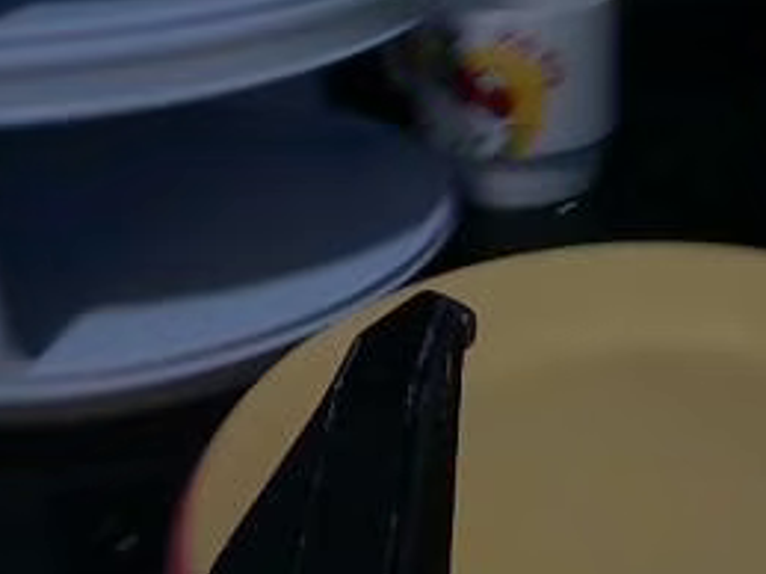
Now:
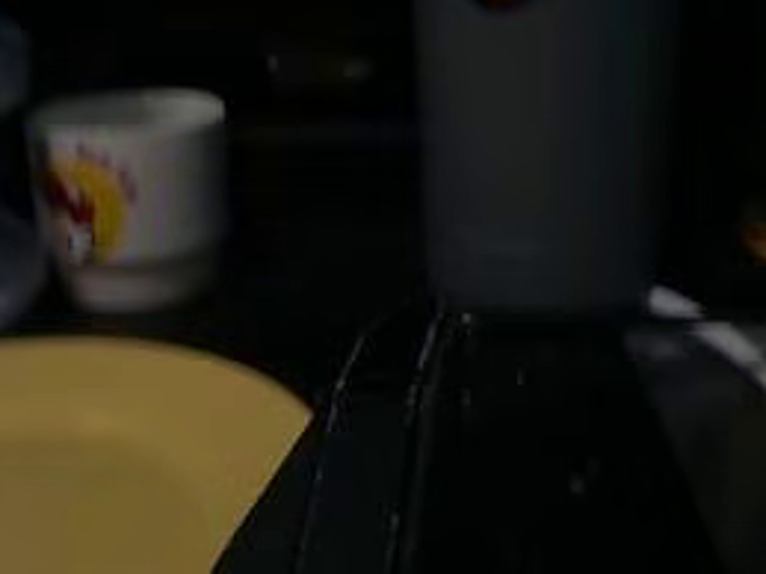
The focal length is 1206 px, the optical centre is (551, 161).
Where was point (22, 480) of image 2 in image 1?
[633, 405]
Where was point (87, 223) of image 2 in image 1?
[506, 117]
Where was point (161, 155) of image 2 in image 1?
[583, 34]
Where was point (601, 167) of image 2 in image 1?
out of view
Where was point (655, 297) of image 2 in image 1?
out of view
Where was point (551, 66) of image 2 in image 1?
out of view
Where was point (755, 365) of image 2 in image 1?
out of view
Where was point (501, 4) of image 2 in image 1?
out of view
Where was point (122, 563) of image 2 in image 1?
out of view
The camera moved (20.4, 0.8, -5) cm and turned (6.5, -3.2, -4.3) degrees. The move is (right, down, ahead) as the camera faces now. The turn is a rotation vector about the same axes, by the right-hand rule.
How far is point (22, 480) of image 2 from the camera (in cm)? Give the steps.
Match in image 1: (633, 405)
Lens distortion: small
Corrected for the turn = (633, 405) rotated by (-6.5, 3.2, 4.3) degrees = (680, 561)
Parallax in x = 680 − 22 = 658 px
Pixels from centre = 680 − 551 = 129 px
Depth = (focal length × move right − pixels from centre × move ahead) / parallax = (1206 × 20.4 − 129 × (-5)) / 658 = (24602.4 − (-645)) / 658 = 25247.4 / 658 = 38.4 cm
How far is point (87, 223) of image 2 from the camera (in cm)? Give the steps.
Match in image 1: (506, 117)
Lens distortion: small
Corrected for the turn = (506, 117) rotated by (-6.5, 3.2, 4.3) degrees = (572, 253)
Parallax in x = 572 − 87 = 485 px
Pixels from centre = 572 − 551 = 21 px
Depth = (focal length × move right − pixels from centre × move ahead) / parallax = (1206 × 20.4 − 21 × (-5)) / 485 = (24602.4 − (-105)) / 485 = 24707.4 / 485 = 50.9 cm
